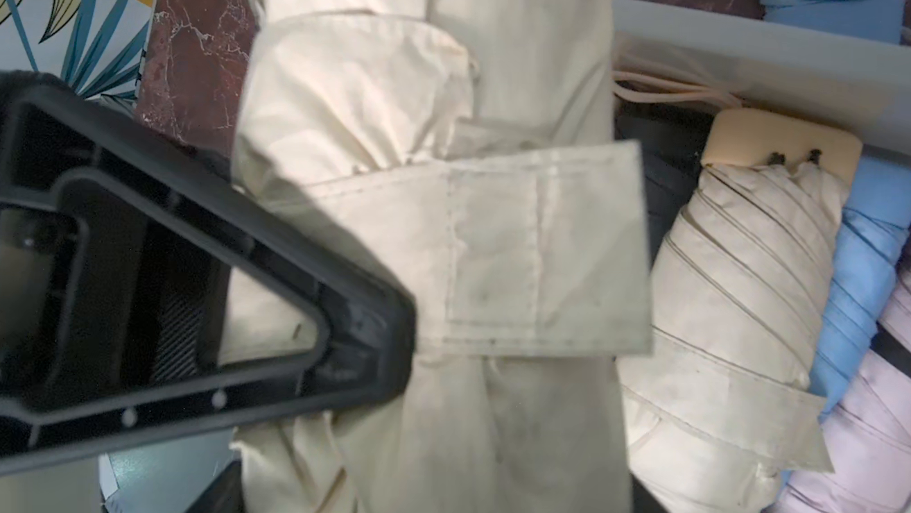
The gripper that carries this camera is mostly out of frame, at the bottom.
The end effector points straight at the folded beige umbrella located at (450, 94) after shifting 0.004 m right and 0.071 m up.
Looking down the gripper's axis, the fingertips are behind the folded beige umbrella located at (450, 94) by 0.012 m.
